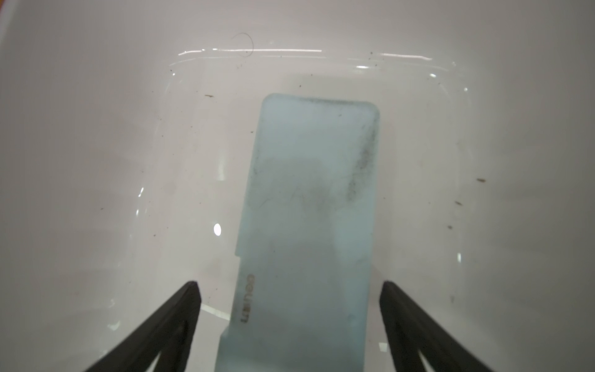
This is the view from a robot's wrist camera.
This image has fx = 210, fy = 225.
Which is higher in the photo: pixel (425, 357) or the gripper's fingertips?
the gripper's fingertips

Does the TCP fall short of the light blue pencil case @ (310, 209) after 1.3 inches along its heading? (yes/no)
no

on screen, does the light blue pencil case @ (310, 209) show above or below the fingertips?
above

